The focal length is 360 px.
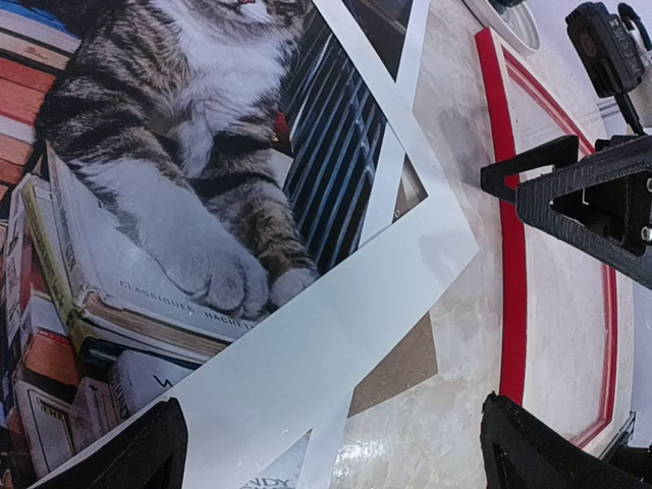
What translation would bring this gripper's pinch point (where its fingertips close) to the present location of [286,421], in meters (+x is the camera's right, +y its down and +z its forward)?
(-0.018, 0.022, 0.041)

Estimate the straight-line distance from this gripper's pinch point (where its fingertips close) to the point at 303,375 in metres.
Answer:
0.05

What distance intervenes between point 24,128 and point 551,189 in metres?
0.21

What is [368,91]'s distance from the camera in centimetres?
19.2

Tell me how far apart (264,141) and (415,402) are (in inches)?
6.07

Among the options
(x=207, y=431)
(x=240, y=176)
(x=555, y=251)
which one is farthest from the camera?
(x=555, y=251)

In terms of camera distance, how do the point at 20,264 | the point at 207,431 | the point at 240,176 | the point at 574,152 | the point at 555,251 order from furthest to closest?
1. the point at 555,251
2. the point at 574,152
3. the point at 240,176
4. the point at 207,431
5. the point at 20,264

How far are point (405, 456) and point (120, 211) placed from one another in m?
0.18

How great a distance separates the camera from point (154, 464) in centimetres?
7.4

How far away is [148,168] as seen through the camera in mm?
124

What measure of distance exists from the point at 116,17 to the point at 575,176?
210 millimetres

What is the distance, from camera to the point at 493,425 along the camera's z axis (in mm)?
85

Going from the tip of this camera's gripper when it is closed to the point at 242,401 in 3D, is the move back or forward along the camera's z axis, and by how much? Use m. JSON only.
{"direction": "forward", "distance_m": 0.033}

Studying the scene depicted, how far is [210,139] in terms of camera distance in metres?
0.14

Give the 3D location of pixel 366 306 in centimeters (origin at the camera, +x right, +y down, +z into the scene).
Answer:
(1.8, 2.9, 16.6)

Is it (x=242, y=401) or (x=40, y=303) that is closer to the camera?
(x=40, y=303)

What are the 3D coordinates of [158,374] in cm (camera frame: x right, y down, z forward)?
(-6.0, 4.6, 11.3)

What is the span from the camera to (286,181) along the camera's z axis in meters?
0.15

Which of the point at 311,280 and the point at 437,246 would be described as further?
the point at 437,246

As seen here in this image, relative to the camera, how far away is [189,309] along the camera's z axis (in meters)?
0.12

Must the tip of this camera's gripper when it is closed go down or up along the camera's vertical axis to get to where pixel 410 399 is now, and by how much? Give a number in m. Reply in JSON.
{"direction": "down", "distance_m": 0.032}

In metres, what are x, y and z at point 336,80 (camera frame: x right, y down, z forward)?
(0.005, -0.089, 0.181)

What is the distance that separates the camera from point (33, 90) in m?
0.10

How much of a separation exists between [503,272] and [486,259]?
2.6 cm

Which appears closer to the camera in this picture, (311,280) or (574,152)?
(311,280)

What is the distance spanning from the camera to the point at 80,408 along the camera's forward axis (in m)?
0.10

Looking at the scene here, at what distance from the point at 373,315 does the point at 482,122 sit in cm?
20.1
